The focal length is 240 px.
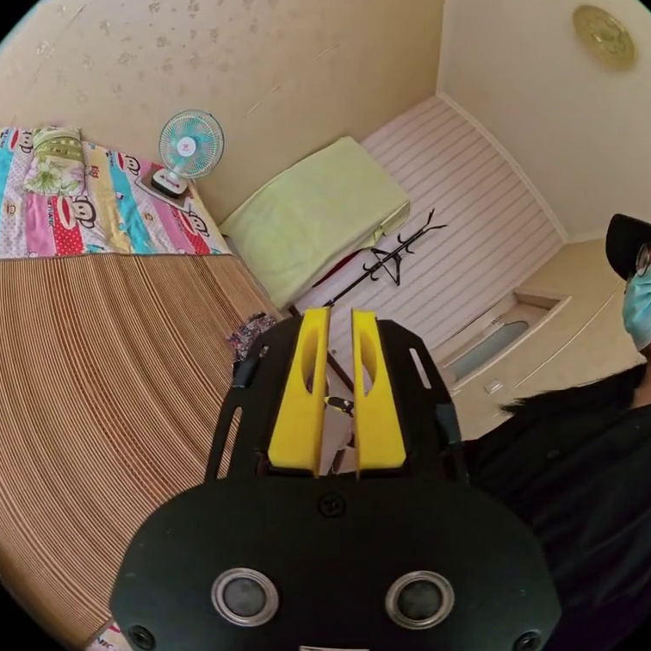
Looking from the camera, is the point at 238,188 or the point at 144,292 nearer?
the point at 144,292

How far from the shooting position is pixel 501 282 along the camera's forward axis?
2.478 metres

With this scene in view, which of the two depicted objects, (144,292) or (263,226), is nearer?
(144,292)

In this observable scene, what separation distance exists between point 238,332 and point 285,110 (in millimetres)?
1926

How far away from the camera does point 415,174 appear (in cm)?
247.8

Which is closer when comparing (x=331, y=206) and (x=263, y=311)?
(x=263, y=311)

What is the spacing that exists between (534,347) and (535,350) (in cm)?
4.8

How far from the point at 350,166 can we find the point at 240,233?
4.666ft

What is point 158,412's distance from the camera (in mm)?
640

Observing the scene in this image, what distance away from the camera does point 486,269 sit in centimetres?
249.8

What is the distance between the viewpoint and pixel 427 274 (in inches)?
105.46

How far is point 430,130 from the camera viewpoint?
2319 mm

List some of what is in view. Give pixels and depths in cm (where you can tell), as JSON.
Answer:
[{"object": "small fan", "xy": [189, 147], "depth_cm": 110.0}, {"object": "bamboo mat", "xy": [57, 375]}, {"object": "cartoon-print sheet", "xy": [14, 195]}, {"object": "pale yellow cloth", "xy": [318, 213], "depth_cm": 237.9}]

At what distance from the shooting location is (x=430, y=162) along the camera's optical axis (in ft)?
7.899

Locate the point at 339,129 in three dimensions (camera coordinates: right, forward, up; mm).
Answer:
(119, 2168, 2175)

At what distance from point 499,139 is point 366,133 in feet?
5.906

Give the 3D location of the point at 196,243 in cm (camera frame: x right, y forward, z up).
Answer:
(-77.2, 128.4, 47.8)

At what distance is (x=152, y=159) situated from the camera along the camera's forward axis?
1257 mm
